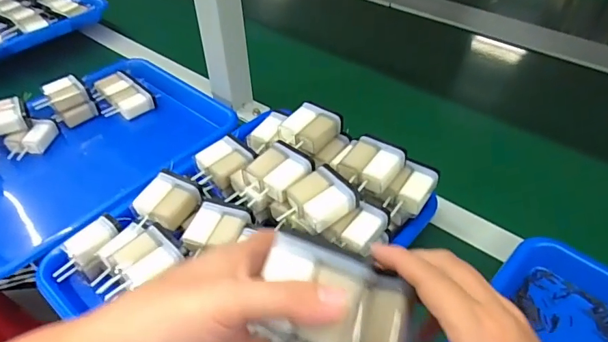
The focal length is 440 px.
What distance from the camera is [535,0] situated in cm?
114.4

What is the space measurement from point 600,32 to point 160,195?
1.20 meters

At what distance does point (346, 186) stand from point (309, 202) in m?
0.04

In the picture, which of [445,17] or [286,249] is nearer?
[286,249]

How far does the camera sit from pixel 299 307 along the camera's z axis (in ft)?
0.62

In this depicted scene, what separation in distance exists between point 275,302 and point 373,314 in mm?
92

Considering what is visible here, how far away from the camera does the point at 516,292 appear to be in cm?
40.9

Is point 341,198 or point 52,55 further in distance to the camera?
point 52,55

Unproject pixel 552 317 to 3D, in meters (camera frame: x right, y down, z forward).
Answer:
(0.221, 0.130, 0.391)

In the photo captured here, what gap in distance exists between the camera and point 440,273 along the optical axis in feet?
0.78

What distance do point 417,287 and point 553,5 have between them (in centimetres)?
117.3

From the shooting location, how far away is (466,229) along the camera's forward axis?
459mm

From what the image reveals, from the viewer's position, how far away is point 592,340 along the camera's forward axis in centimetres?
37.7

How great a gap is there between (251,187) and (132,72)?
0.37 metres

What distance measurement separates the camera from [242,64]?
580mm

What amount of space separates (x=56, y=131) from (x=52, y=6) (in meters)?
0.29

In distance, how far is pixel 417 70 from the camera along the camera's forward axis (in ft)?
3.78

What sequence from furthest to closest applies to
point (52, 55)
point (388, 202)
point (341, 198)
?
point (52, 55)
point (388, 202)
point (341, 198)

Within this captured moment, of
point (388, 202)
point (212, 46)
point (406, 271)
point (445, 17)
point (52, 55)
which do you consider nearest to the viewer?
point (406, 271)

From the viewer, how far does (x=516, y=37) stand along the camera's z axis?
821mm

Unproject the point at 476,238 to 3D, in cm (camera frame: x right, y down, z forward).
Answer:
(17.7, 6.9, 45.1)

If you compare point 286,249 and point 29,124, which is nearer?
point 286,249

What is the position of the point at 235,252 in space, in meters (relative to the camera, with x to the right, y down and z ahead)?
(-0.034, 0.041, 0.221)
